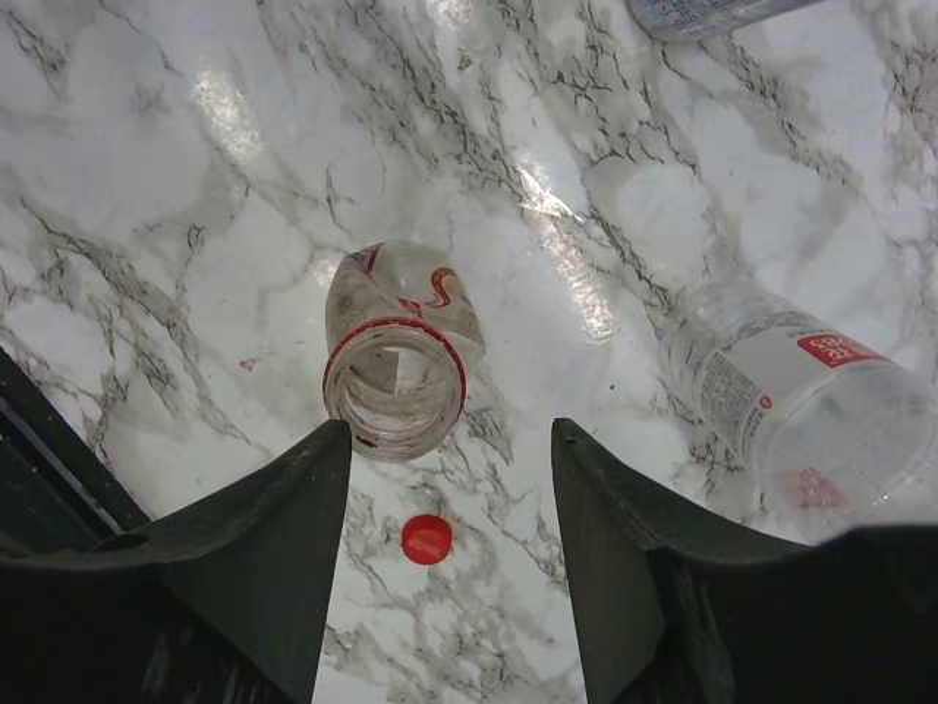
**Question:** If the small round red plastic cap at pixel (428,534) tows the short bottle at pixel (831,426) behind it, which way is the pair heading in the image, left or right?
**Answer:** Left.

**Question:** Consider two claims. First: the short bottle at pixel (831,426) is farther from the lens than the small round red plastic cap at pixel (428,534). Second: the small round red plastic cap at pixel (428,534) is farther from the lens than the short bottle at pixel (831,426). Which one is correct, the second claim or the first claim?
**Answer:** The second claim.

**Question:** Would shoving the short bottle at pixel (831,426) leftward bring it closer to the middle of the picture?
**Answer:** Yes.

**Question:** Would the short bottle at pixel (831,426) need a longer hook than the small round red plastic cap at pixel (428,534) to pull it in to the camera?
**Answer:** No.

